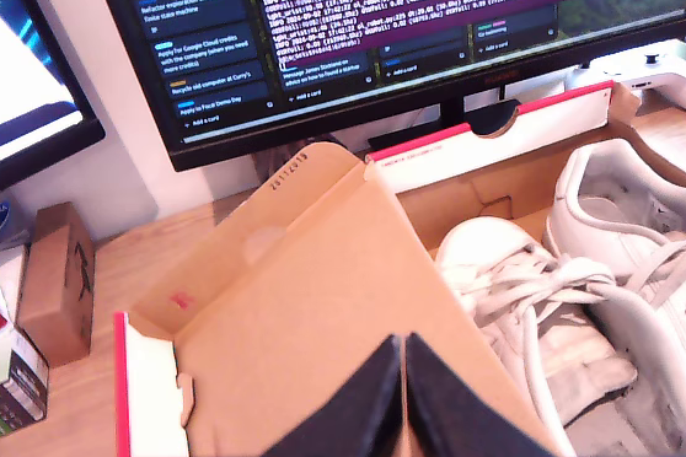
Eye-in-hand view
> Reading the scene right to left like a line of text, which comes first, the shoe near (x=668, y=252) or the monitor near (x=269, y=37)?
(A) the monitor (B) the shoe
(B)
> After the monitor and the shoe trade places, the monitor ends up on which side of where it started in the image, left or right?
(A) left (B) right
(B)
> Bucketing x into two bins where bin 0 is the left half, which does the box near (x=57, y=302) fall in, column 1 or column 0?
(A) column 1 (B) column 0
(B)
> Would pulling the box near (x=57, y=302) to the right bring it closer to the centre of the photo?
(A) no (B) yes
(B)
